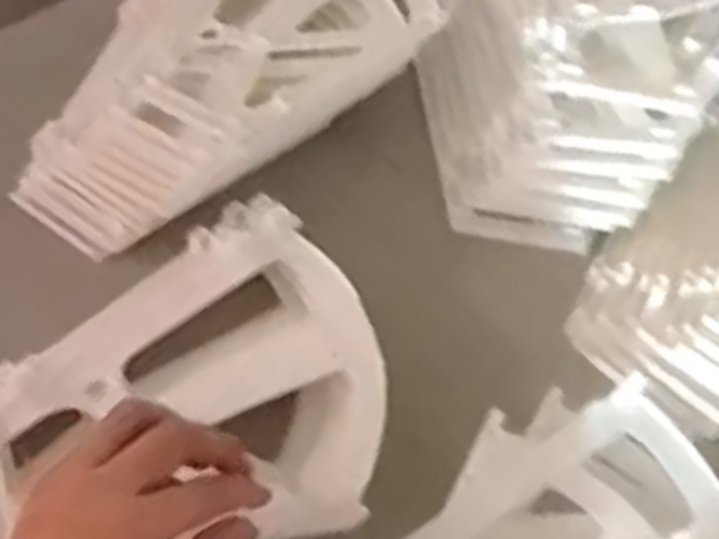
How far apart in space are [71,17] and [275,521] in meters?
0.551

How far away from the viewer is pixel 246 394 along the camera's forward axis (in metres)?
0.606

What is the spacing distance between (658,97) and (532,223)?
0.116m

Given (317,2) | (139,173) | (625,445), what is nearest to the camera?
(625,445)

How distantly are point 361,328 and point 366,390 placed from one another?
4.7 centimetres

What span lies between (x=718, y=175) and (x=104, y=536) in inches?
18.20

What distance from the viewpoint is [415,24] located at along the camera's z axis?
0.740m

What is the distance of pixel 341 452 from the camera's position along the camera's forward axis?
0.572m

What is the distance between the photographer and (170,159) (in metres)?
0.668

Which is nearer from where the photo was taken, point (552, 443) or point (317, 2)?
point (552, 443)

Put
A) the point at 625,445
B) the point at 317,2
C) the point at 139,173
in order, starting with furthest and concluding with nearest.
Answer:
the point at 317,2
the point at 139,173
the point at 625,445

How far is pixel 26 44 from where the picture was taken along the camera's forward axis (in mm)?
879

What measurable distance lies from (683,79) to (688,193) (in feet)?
0.250

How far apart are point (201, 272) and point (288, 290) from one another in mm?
60

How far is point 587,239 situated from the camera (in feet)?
2.302

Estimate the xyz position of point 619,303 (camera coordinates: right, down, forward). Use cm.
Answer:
(16.5, 2.2, 65.2)

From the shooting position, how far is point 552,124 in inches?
27.65

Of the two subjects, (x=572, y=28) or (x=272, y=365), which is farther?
(x=572, y=28)

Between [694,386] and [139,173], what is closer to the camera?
[694,386]

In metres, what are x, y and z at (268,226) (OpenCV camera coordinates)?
(-0.060, -0.028, 0.665)

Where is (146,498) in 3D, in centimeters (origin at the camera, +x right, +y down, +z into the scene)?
(-9.8, 10.5, 45.6)

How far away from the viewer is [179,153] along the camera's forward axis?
26.40 inches

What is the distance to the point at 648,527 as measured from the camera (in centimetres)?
54.4
